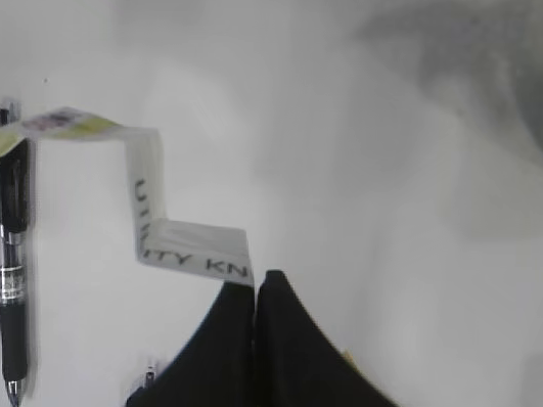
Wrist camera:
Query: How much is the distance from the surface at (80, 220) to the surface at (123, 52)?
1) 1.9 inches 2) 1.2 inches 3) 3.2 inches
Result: 3
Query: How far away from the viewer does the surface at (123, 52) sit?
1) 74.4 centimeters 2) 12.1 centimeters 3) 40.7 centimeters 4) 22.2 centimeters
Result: 4
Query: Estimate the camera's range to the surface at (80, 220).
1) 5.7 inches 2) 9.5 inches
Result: 2
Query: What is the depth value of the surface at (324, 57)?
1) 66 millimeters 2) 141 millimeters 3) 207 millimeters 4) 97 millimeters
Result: 3
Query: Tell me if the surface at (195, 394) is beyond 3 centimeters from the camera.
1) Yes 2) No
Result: 1
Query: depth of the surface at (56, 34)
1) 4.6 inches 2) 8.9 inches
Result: 2
